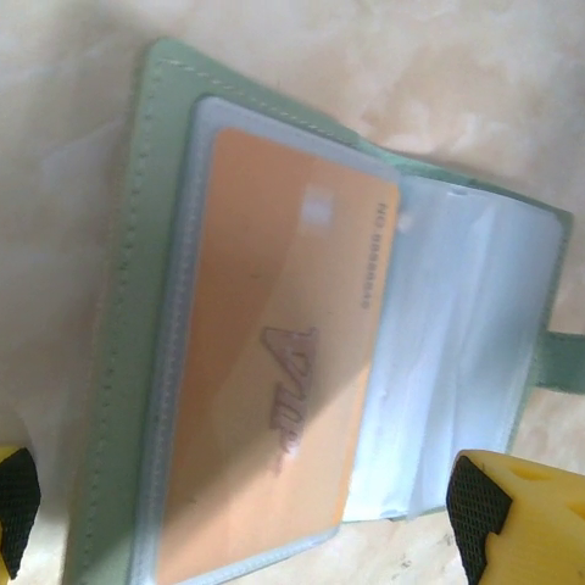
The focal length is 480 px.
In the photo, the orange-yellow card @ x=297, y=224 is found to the right of the gripper.
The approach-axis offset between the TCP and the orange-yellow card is 0.022 m.
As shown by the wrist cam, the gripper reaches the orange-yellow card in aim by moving up.
